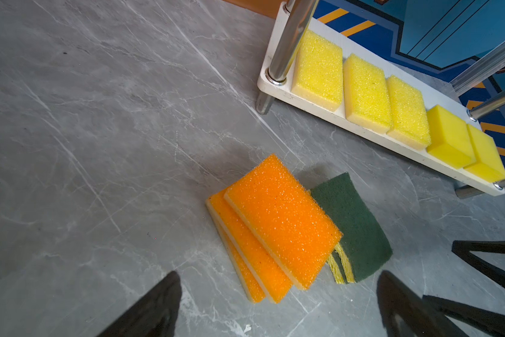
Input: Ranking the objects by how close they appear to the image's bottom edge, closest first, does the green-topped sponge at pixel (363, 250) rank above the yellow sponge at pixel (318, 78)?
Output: yes
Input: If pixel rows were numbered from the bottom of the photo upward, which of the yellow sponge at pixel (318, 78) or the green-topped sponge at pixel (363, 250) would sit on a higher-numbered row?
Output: the yellow sponge
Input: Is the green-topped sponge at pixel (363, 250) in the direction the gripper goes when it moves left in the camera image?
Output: no
